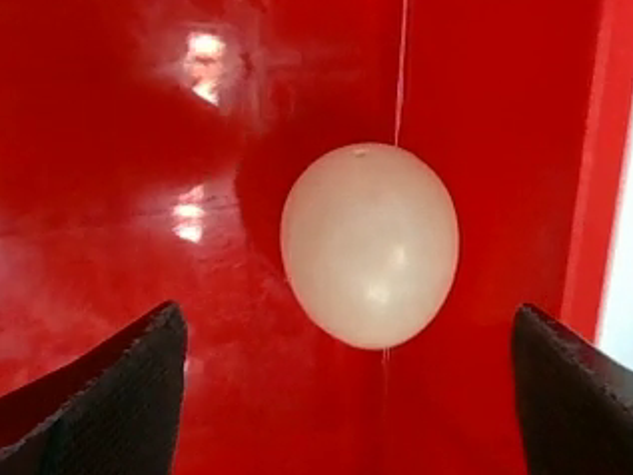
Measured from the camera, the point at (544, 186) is 18.2 centimetres away.
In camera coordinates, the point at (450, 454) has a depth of 23.0 centimetres.
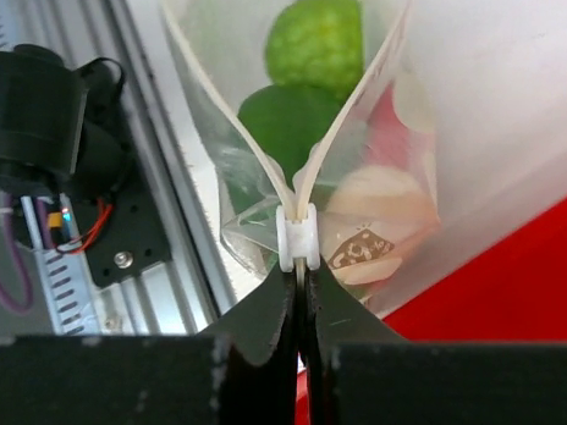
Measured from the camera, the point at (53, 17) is 47.8 centimetres away.
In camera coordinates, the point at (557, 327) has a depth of 31.6 centimetres.
